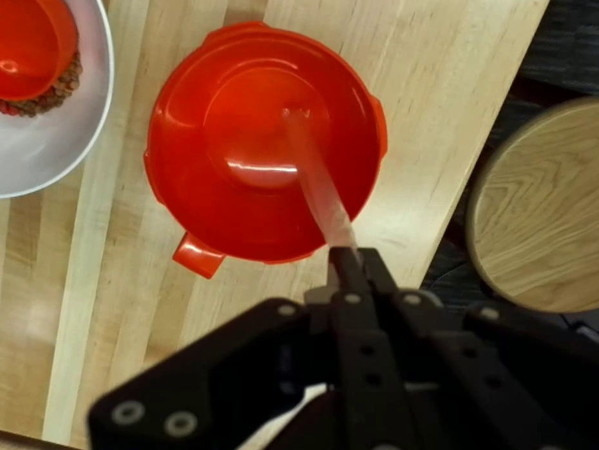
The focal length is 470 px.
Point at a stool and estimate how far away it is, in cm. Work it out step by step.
Pixel: (574, 236)
Edge pixels: (574, 95), (574, 311)
Span in the image = 311 - 95 = 216 px
True span ≈ 33.6 cm
Depth = focal length · true span / span in the image = 470 · 33.6 / 216 = 73.1 cm
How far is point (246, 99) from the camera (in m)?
0.33
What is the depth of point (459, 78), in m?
0.34
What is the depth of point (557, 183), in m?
0.67
